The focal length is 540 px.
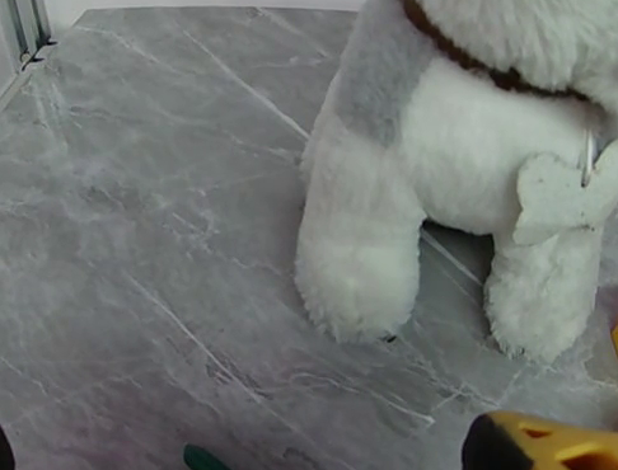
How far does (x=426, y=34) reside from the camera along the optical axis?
15.6cm

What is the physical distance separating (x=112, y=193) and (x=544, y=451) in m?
0.246

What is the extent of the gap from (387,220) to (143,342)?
0.360 ft

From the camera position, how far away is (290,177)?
28.2cm

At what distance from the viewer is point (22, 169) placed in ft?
0.913

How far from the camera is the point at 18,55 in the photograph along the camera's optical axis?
425mm

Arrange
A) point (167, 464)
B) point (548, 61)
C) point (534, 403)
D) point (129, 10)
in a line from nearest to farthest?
point (548, 61)
point (167, 464)
point (534, 403)
point (129, 10)

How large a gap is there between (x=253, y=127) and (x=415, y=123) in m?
0.163

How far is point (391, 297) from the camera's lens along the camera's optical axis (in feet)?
0.677

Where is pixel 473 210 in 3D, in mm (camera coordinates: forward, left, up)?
(178, -57, 8)

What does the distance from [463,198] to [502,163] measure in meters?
0.020

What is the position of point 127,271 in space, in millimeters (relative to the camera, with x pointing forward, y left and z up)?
(235, 82, -17)

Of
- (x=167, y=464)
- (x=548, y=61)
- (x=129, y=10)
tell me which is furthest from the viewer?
(x=129, y=10)

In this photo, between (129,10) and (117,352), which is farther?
(129,10)

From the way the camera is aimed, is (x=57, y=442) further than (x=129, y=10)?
No

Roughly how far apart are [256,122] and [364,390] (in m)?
0.177

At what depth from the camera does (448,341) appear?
0.716ft

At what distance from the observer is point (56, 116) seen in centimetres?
31.5

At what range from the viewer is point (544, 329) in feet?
0.644

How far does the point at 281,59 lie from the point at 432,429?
0.894 ft

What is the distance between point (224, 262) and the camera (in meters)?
0.242

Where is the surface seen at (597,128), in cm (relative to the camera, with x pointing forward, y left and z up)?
(15.5, -9.7, 3.2)

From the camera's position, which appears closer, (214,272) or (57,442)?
(57,442)
